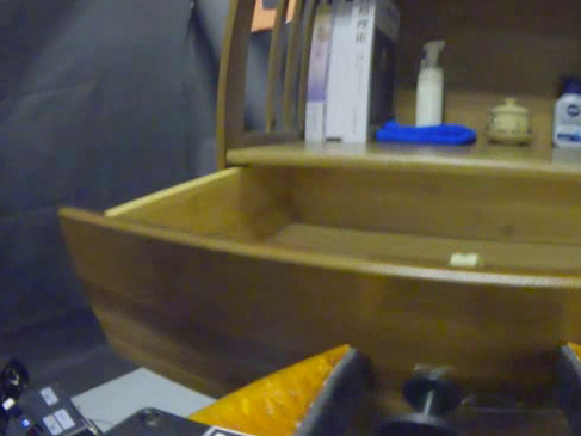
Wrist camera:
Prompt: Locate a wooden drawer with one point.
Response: column 469, row 309

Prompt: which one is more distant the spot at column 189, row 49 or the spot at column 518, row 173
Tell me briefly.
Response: Farther: the spot at column 189, row 49

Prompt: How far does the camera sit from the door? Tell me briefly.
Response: I can't find the door in this picture.

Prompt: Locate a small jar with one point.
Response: column 510, row 122

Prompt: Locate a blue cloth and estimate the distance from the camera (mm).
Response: column 425, row 133, 534 mm

